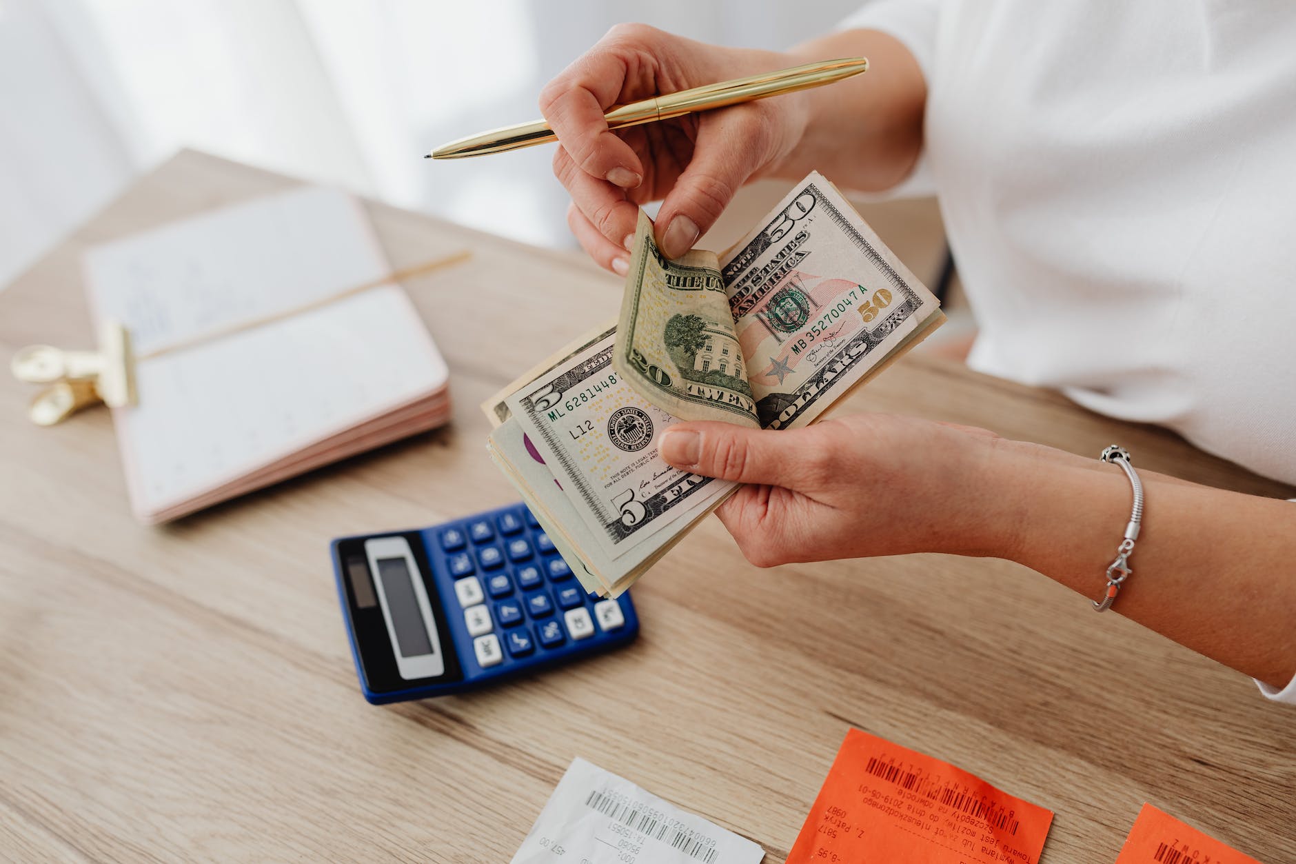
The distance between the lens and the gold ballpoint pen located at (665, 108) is 38 centimeters.
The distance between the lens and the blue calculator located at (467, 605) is 39 centimeters.
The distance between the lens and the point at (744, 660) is 38 centimeters.
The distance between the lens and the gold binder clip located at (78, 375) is 46 centimeters.
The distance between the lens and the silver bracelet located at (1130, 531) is 35 centimeters.
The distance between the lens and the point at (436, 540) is 40 centimeters.
